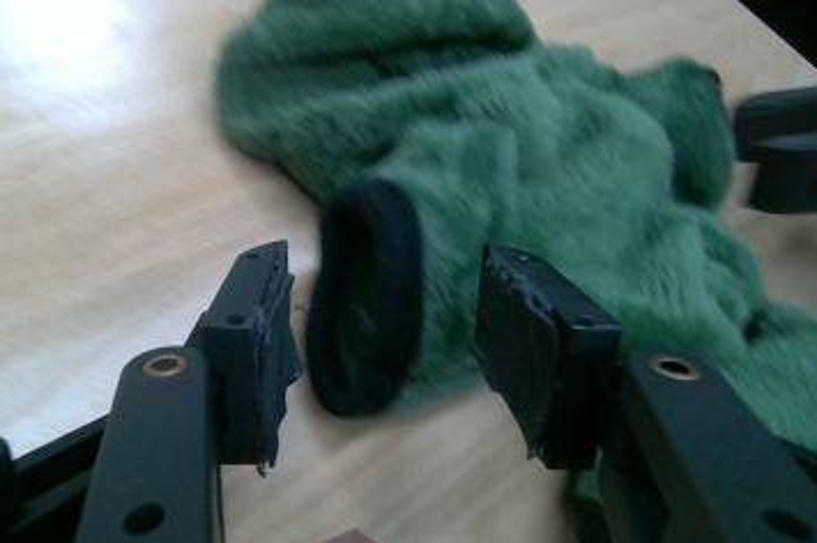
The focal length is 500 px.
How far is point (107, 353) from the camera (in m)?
0.11
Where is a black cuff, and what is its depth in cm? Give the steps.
Position in the image: (367, 281)
Edges: (355, 414), (377, 180)
Apparent span = sqrt((377 - 355)^2 + (414 - 180)^2) = 235 px
Physical span ≈ 5.2 cm
Depth = focal length * physical span / apparent span = 500 * 5.2 / 235 = 11.1 cm
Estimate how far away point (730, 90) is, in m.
0.28
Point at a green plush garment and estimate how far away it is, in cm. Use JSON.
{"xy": [466, 139], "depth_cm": 11.5}
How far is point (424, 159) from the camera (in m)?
0.11
